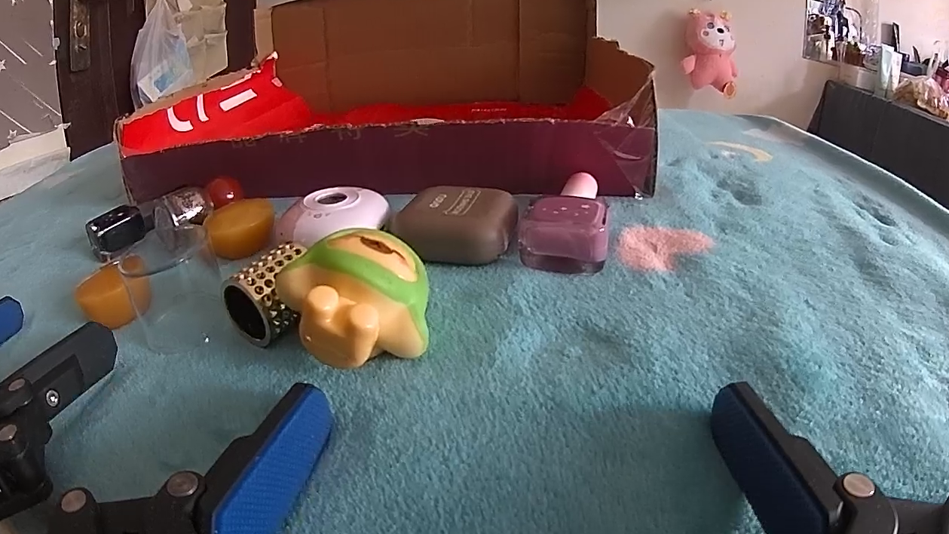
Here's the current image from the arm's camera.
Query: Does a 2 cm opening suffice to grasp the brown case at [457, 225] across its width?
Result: nope
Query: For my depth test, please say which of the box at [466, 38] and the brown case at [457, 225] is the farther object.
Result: the box
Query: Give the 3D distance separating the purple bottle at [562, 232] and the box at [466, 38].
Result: 34 cm
